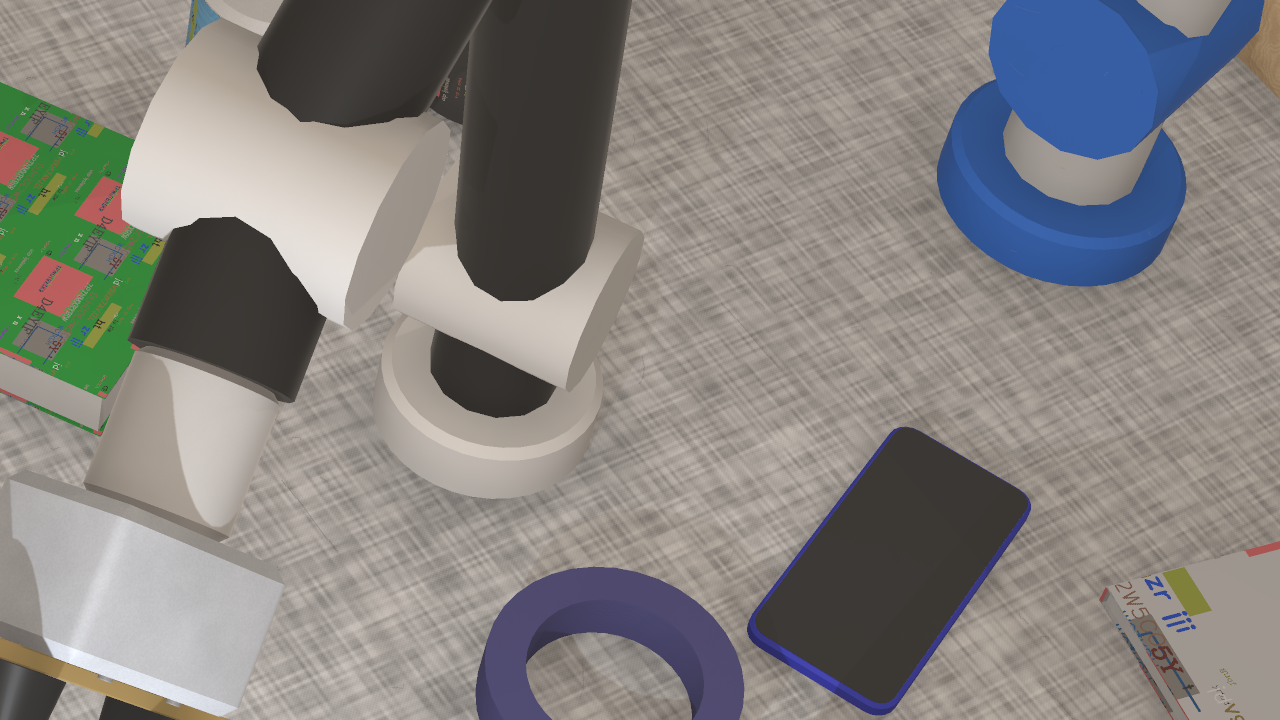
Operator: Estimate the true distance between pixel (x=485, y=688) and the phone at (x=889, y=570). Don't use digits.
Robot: twenty-one centimetres
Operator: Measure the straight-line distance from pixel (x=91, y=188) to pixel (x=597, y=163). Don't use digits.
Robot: thirty centimetres
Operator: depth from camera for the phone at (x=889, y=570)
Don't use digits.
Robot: one hundred forty-seven centimetres
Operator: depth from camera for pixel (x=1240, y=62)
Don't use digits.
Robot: one hundred seventy-six centimetres
